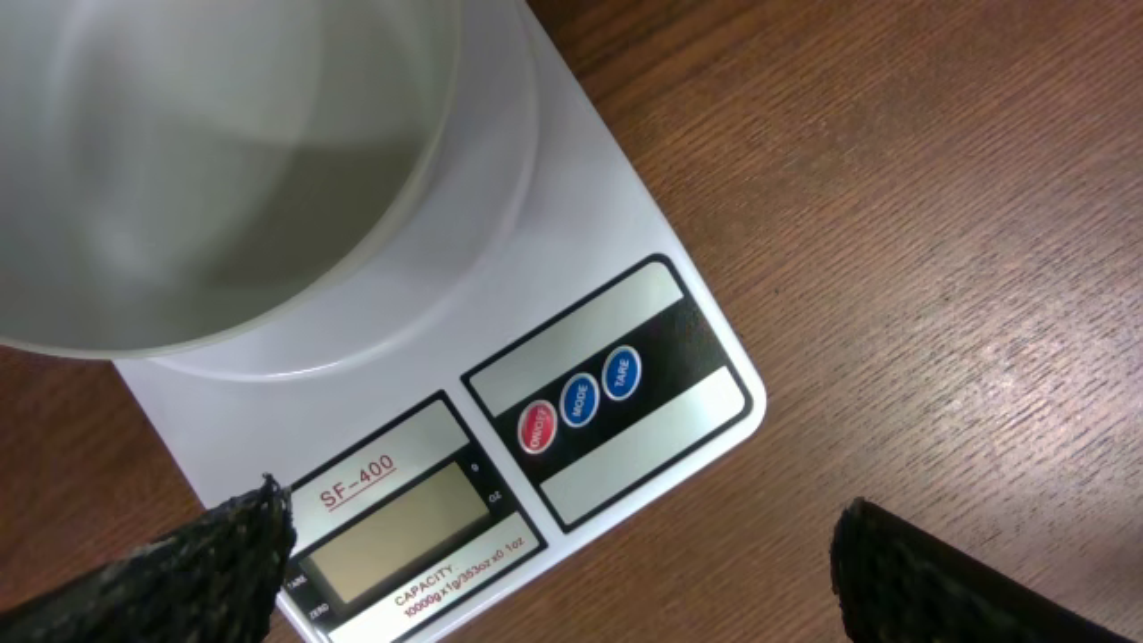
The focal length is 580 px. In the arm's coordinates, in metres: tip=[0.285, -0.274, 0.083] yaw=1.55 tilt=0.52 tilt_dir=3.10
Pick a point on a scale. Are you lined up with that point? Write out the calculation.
Scale: at (486, 395)
Going straight down, the gripper lands at: (565, 454)
Offset right in the image ≈ -0.023 m
Offset up in the image ≈ 0.017 m
Image right, in the arm's axes = (cos(yaw), sin(yaw)) = (cos(1.55), sin(1.55)) = (0.021, 1.000)
Image up, in the arm's axes = (-sin(yaw), cos(yaw)) = (-1.000, 0.021)
Move = offset right · image right + offset up · image up = -0.023 · (0.021, 1.000) + 0.017 · (-1.000, 0.021) = (-0.017, -0.023) m
Target = tip + move = (0.285, -0.274) + (-0.017, -0.023) = (0.268, -0.297) m
Distance to move = √((-0.017)² + (-0.023)²) = 0.029 m
Lined up (within 0.02 m)? 0.029 ≥ 0.02, so no
